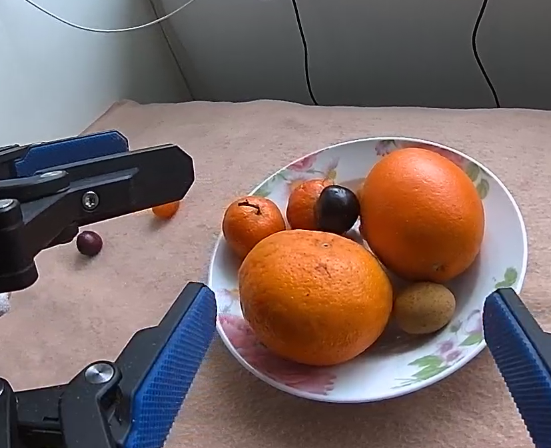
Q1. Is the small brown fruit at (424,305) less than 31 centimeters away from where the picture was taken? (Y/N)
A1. Y

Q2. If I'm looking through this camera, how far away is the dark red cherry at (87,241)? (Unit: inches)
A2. 13.4 inches

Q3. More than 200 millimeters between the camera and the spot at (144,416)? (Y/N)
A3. N

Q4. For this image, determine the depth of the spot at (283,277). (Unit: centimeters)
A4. 17.3 centimeters

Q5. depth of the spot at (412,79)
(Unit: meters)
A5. 0.454 meters

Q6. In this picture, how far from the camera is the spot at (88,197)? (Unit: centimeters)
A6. 11.0 centimeters

